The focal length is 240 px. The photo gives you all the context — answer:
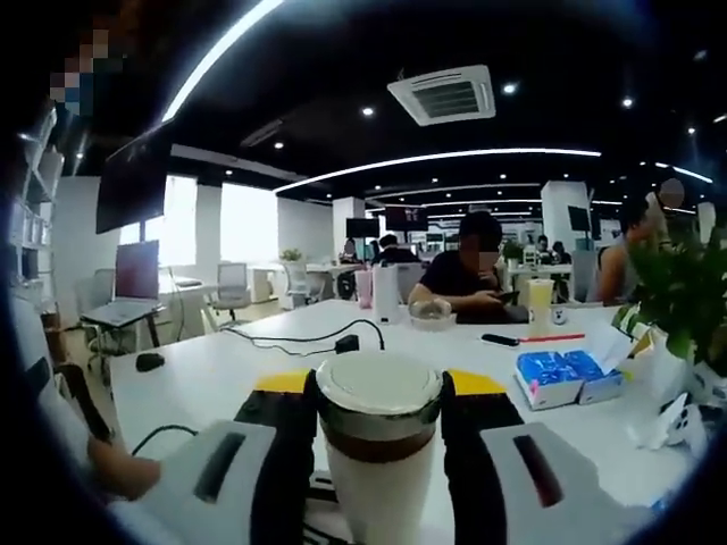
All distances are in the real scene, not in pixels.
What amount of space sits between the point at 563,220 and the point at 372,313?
206.19 inches

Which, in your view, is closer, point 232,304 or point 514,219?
point 232,304

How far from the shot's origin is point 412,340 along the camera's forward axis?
0.704m

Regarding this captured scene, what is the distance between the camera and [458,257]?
1.129 m

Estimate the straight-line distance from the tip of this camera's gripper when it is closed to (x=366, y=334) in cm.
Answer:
66.9

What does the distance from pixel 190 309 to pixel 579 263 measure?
3.504 m

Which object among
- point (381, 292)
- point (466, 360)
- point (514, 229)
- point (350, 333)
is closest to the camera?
point (466, 360)

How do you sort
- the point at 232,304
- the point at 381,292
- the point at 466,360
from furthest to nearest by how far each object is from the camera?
1. the point at 232,304
2. the point at 381,292
3. the point at 466,360

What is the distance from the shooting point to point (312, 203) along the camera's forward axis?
6405 mm

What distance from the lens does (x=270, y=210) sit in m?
5.583

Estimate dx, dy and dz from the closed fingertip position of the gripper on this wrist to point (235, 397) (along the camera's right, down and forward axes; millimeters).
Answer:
(-291, 208, 234)

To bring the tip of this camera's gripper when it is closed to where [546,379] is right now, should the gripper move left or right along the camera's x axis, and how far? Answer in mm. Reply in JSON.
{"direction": "right", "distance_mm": 281}

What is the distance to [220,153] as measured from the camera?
3433 millimetres

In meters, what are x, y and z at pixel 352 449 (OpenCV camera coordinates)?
(-0.010, 0.078, 0.080)

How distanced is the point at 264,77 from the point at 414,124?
2.263m

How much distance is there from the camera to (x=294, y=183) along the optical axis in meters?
5.493

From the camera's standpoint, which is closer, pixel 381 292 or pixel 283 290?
pixel 381 292

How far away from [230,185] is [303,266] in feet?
9.446

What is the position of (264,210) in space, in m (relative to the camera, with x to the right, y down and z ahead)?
(-2.781, -1.366, 5.382)

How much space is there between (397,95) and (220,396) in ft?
8.592

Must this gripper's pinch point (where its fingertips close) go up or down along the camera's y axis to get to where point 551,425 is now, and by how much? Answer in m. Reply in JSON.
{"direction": "down", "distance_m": 0.200}

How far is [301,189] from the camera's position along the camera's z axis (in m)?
5.899

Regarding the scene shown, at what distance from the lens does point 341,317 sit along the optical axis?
0.998 meters

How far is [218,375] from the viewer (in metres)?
0.432

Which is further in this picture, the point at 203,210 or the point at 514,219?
the point at 514,219

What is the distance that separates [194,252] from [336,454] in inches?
198.08

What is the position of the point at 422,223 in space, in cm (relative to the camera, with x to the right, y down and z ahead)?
(63.4, -59.0, 325.1)
